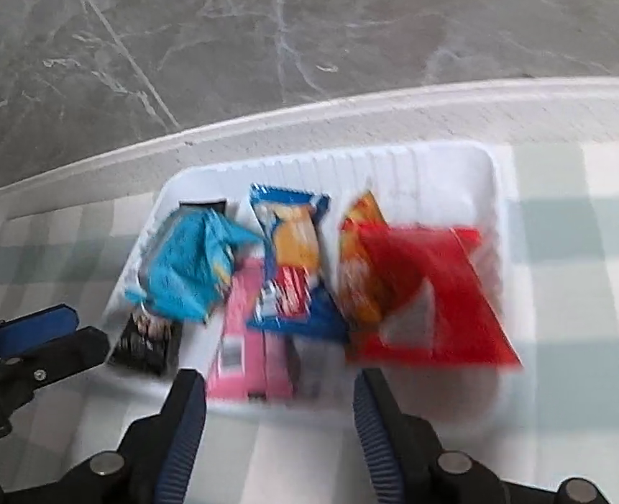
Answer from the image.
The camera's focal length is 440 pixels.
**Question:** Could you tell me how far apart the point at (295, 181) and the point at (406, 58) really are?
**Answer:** 13.0 centimetres.

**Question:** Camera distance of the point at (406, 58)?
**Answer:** 27.4 centimetres.

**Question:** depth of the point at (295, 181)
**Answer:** 34.4 centimetres.

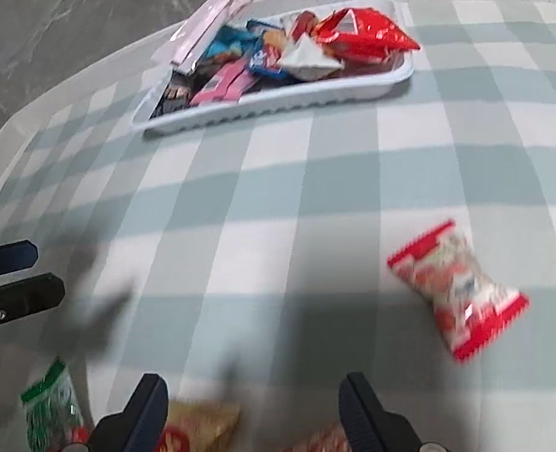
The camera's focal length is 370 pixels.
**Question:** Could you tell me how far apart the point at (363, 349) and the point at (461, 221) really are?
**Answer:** 9.3 centimetres.

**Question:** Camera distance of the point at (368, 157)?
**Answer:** 24.8 centimetres.

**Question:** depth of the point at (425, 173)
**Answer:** 22.4 centimetres.

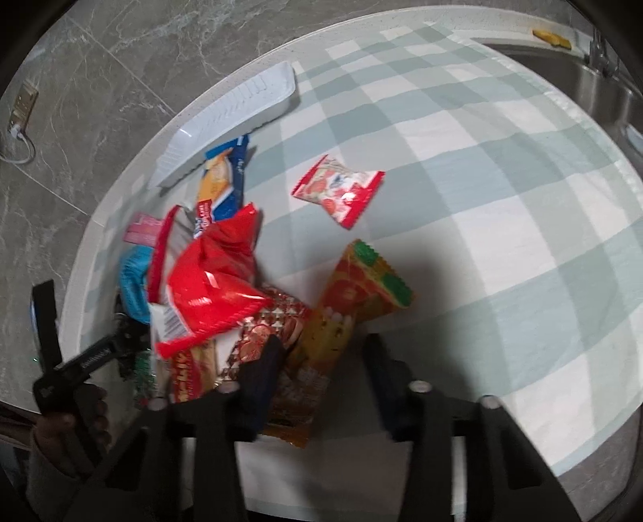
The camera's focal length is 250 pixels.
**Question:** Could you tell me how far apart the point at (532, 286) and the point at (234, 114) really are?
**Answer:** 46.4 centimetres.

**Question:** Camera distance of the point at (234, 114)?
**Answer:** 34.2 centimetres.

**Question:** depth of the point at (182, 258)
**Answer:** 16.2 centimetres.

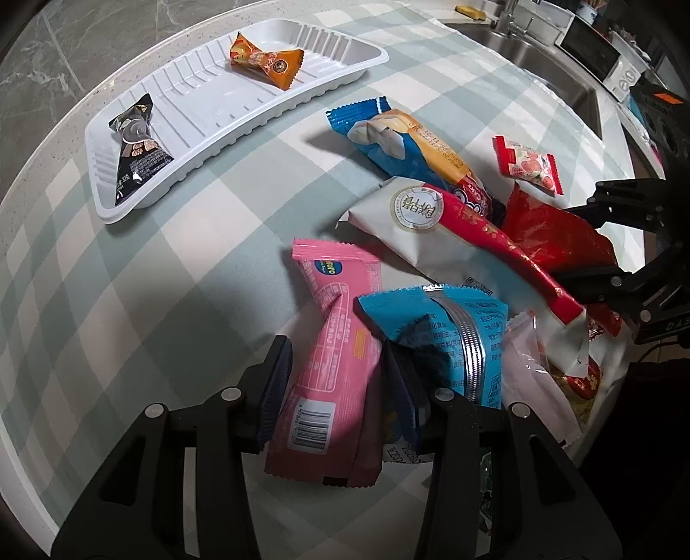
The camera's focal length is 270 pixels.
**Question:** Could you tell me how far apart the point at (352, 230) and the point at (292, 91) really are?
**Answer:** 11.3 centimetres.

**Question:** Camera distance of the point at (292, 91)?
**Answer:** 15.3 centimetres.

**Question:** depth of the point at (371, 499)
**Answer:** 10.8 centimetres.

